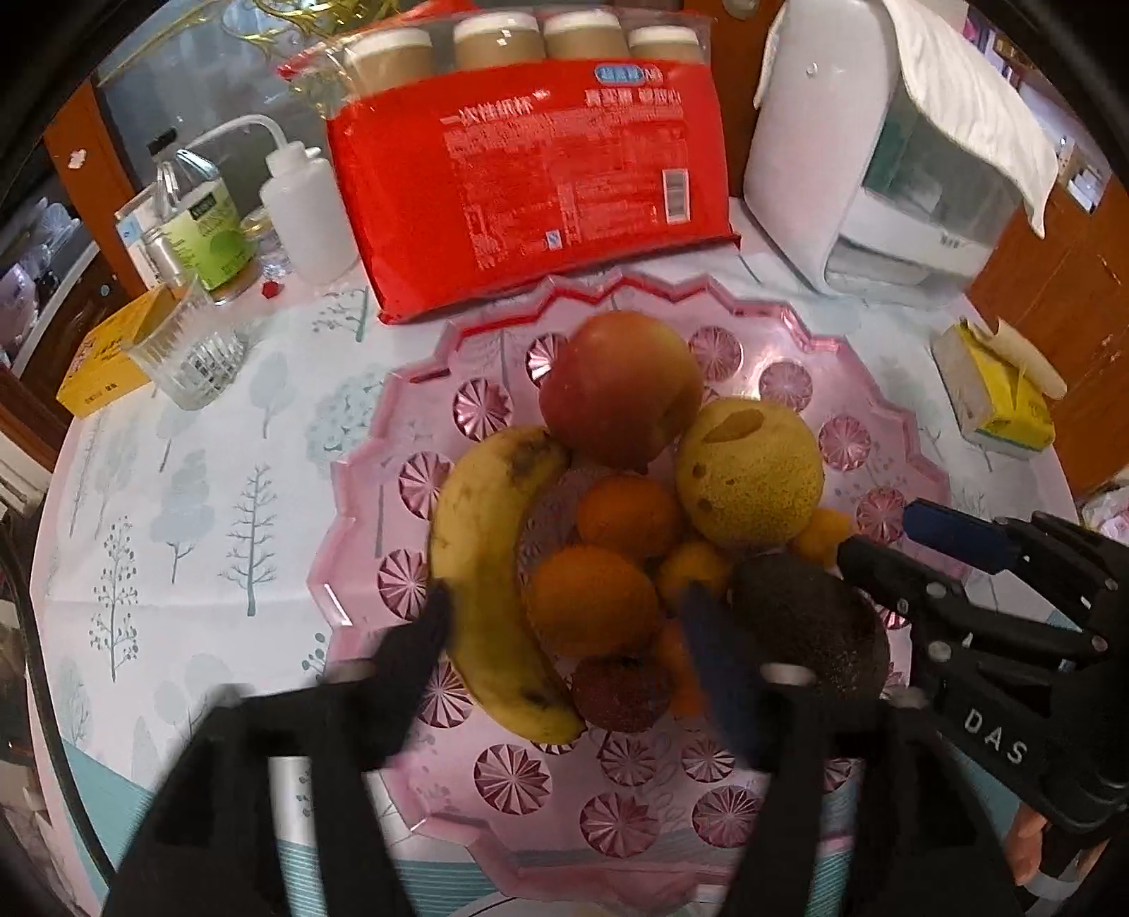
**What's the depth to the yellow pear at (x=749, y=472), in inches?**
6.1 in

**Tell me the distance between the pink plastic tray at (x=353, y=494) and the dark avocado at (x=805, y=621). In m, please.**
0.169 m

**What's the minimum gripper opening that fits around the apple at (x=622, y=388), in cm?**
6.8 cm

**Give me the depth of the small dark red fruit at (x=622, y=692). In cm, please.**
13.5 cm

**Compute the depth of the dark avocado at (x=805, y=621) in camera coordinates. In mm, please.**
124 mm

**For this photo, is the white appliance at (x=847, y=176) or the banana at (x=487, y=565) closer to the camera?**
The banana

